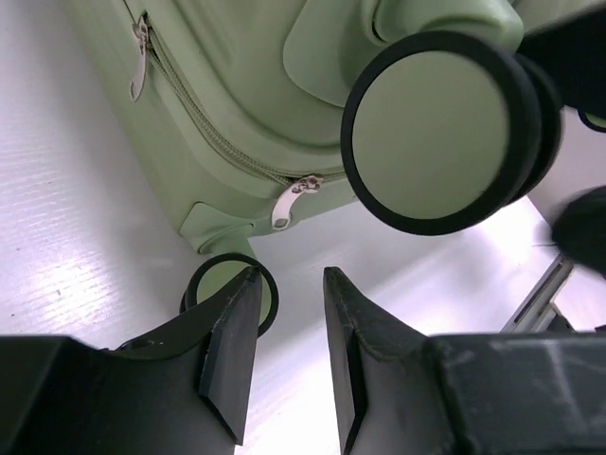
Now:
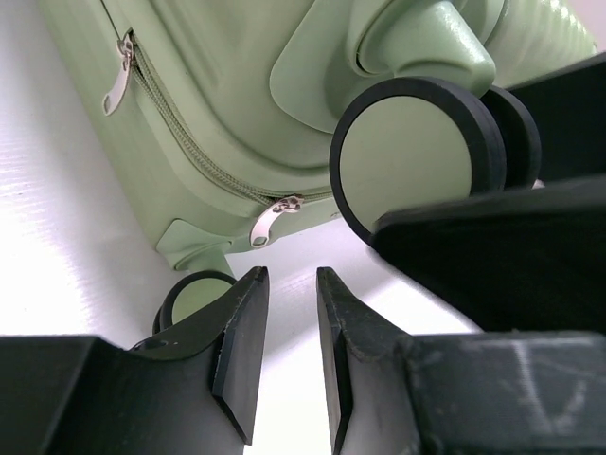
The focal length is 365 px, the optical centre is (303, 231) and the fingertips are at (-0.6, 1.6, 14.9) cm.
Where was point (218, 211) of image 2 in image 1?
[238, 193]
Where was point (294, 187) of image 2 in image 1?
[312, 166]
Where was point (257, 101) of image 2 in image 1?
[271, 78]
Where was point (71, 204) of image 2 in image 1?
[96, 191]
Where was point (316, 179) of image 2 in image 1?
[335, 157]
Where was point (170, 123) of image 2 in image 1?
[187, 105]
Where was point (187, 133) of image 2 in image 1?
[204, 114]
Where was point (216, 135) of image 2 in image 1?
[232, 115]
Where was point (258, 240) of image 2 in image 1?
[280, 222]
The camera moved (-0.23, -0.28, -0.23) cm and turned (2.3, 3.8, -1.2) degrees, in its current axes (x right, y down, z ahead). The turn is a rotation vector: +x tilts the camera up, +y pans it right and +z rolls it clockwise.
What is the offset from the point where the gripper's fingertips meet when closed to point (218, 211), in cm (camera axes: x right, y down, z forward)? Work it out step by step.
In image 1: (238, 193)
Lens distortion: small
Without the rotation = (238, 193) rotated by (-2.3, -3.8, 1.2) degrees = (214, 206)
Disparity in y = 206 - 211 = -5 px, too small to triangulate
Estimated depth: about 19.8 cm
Right of the camera = (x - centre x) * depth / focal length = (218 - 303) * 19.8 / 365 = -4.6 cm
Down from the camera = (y - centre y) * depth / focal length = (211 - 231) * 19.8 / 365 = -1.1 cm
From the fingertips = (right, down, depth) - fingertips = (-4.6, -1.1, 19.8) - (-0.6, 1.6, 14.9) = (-4.0, -2.7, 4.9) cm
Is that point where the fingertips would close? no
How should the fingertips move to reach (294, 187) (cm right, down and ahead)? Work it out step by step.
In image 1: (312, 166)
Lens distortion: small
Without the rotation = (312, 166) rotated by (-2.3, -3.8, 1.2) degrees = (289, 181)
Disparity in y = 181 - 187 = -6 px, too small to triangulate
Estimated depth: about 18.9 cm
Right of the camera = (x - centre x) * depth / focal length = (294 - 303) * 18.9 / 365 = -0.5 cm
Down from the camera = (y - centre y) * depth / focal length = (187 - 231) * 18.9 / 365 = -2.3 cm
From the fingertips = (right, down, depth) - fingertips = (-0.5, -2.3, 18.9) - (-0.6, 1.6, 14.9) = (0.1, -3.9, 4.0) cm
Is that point where the fingertips would close? no
